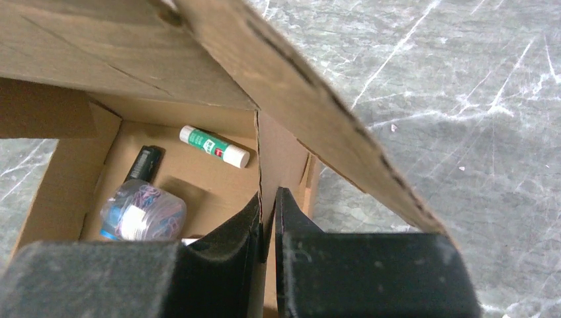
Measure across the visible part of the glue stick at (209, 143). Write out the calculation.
True span ≈ 8.5 cm
Edge pixels: (180, 129), (248, 162)
Span in pixels = sqrt((248 - 180)^2 + (162 - 129)^2) = 76 px
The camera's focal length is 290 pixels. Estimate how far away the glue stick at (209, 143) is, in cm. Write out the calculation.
Depth = focal length * true span / span in pixels = 290 * 8.5 / 76 = 32.4 cm
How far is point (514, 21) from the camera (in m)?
0.318
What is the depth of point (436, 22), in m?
0.332
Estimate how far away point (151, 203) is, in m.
0.280
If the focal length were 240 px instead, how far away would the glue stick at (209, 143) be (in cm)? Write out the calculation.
Depth = focal length * true span / span in pixels = 240 * 8.5 / 76 = 26.8 cm
